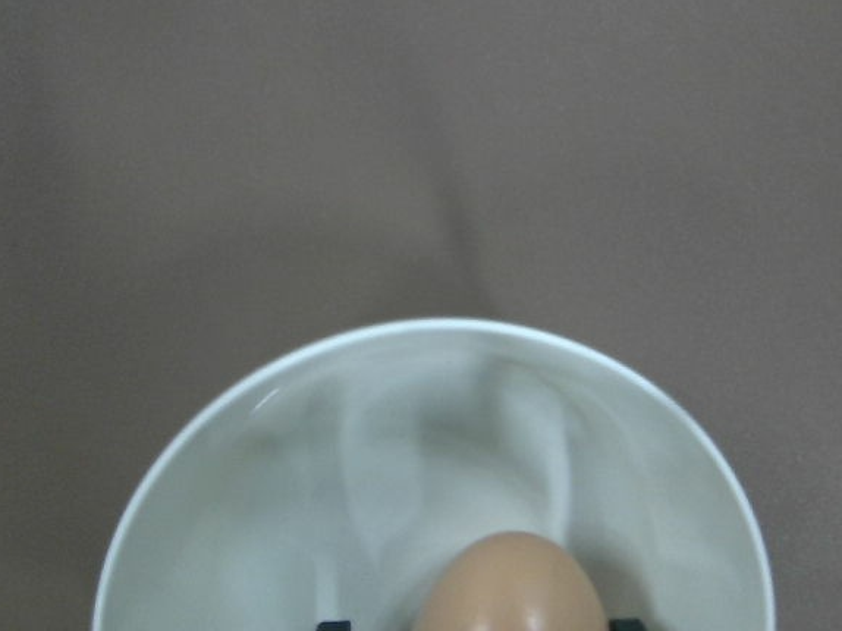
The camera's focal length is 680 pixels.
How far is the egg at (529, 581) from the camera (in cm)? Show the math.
Actual span ≈ 3.4 cm
Opposite edges: (437, 581), (590, 581)
Span in the image = 590 - 437 = 153 px
Distance from the camera = focal length · actual span / span in the image = 680 · 3.4 / 153 = 15.1 cm
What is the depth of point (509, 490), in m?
0.164
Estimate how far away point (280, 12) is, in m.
0.166
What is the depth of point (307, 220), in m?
0.167
